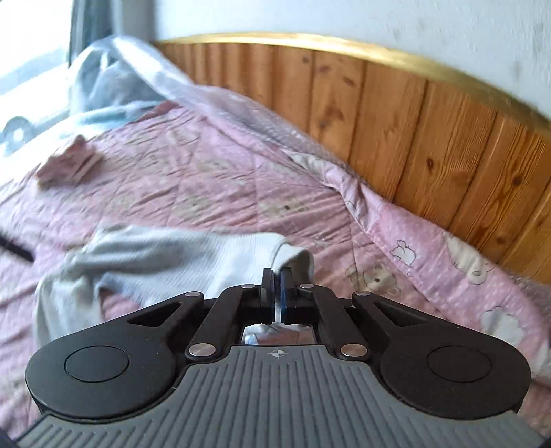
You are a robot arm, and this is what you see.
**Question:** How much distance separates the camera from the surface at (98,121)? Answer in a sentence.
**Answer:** The surface at (98,121) sits 0.670 m from the camera.

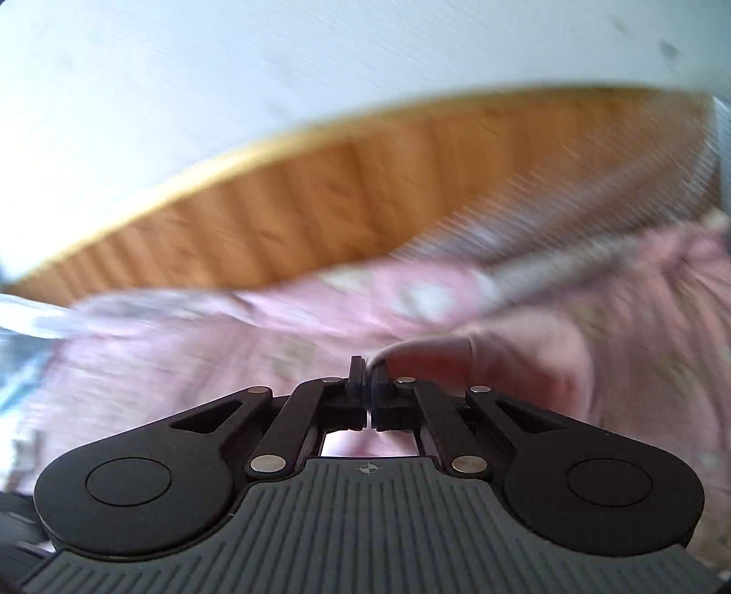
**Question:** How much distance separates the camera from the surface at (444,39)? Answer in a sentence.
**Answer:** The surface at (444,39) sits 0.286 m from the camera.

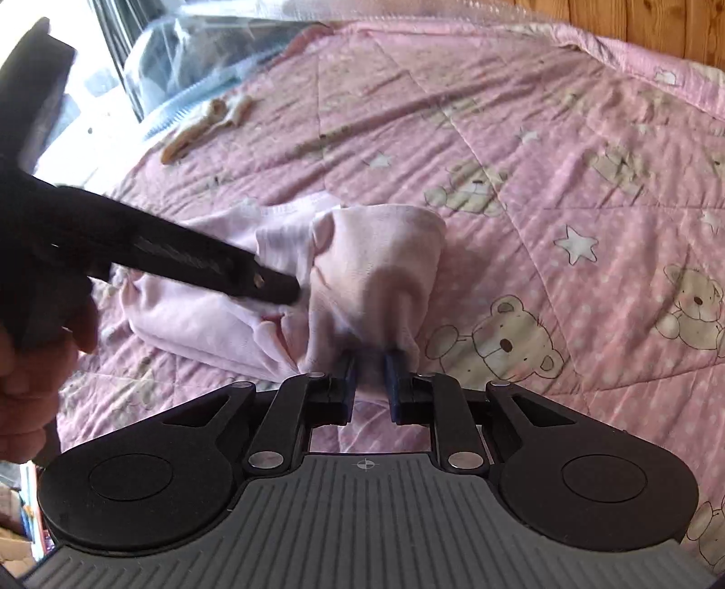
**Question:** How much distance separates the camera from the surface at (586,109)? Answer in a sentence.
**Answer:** The surface at (586,109) sits 0.251 m from the camera.

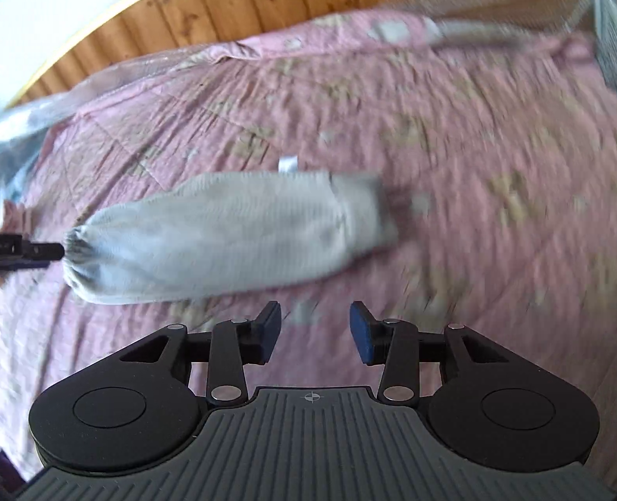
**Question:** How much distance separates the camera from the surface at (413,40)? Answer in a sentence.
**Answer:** The surface at (413,40) sits 0.346 m from the camera.

